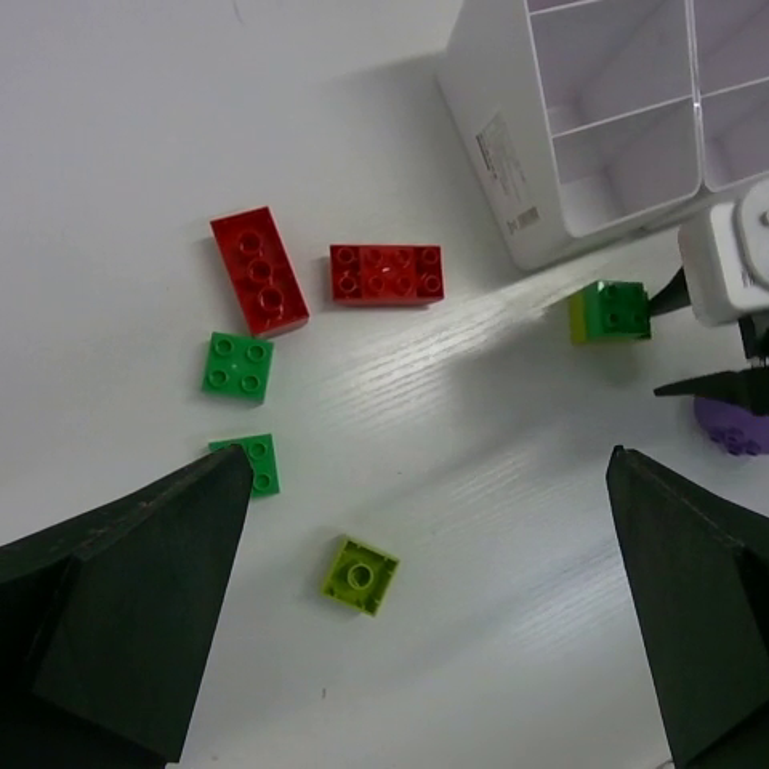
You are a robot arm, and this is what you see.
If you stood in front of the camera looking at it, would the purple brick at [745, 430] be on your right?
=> no
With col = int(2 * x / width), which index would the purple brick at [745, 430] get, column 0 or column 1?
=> column 1
